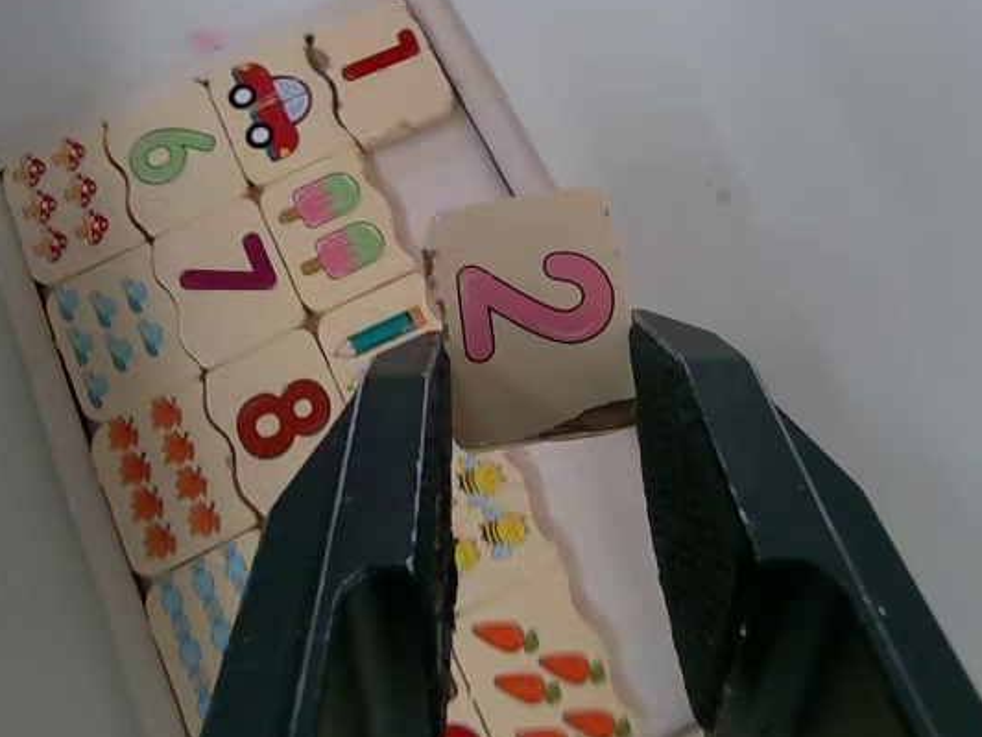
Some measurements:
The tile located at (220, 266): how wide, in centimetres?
3 cm

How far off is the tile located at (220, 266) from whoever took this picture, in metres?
0.17 m

